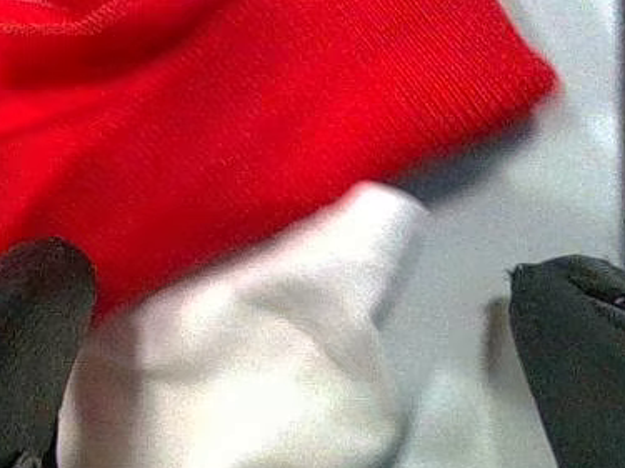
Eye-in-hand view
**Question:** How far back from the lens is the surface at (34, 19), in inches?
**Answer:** 4.4 in

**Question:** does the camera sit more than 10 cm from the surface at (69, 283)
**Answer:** no

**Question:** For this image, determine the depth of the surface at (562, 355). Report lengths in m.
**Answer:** 0.090 m

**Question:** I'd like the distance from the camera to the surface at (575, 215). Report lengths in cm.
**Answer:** 10.7 cm

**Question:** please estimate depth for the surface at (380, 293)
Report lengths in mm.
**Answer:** 104 mm

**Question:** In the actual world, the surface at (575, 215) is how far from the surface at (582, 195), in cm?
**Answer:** 0.3 cm

